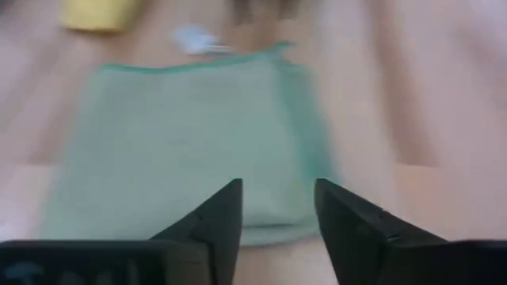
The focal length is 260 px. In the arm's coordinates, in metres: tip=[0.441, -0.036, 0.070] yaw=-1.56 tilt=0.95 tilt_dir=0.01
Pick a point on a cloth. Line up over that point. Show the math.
Cloth: pixel (187, 127)
Spot straight below the gripper: (269, 237)
Gap right in the picture: about -0.072 m
Gap up in the picture: about 0.098 m
Picture right, in the arm's axes = (cos(yaw), sin(yaw)) = (cos(-1.56), sin(-1.56)) = (0.011, -1.000)
Picture up, in the arm's axes = (-sin(yaw), cos(yaw)) = (1.000, 0.011)
Move = gap right * picture right + gap up * picture up = -0.072 * (0.011, -1.000) + 0.098 * (1.000, 0.011) = (0.097, 0.073) m
New position = tip + move = (0.441, -0.036) + (0.097, 0.073) = (0.538, 0.037) m
Length of the move = sqrt(0.097^2 + 0.073^2) = 0.121 m
Already lined up (within 0.02 m)? 0.121 >= 0.02, so no
